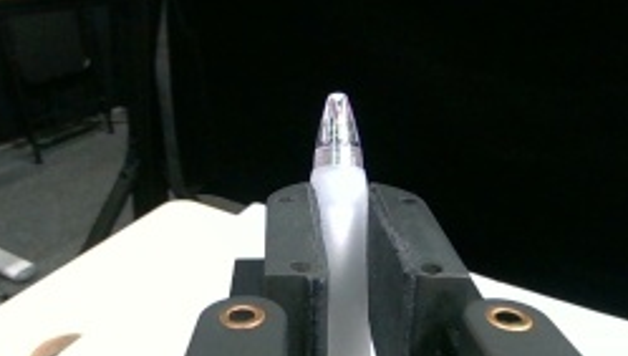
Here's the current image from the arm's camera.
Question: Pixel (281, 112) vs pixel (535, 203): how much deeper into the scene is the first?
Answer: 222 millimetres, approximately.

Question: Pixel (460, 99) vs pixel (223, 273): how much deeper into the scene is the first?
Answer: 697 millimetres, approximately.

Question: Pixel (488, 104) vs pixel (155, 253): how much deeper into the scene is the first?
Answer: 626 millimetres, approximately.

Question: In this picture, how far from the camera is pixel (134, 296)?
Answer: It's roughly 450 millimetres from the lens.

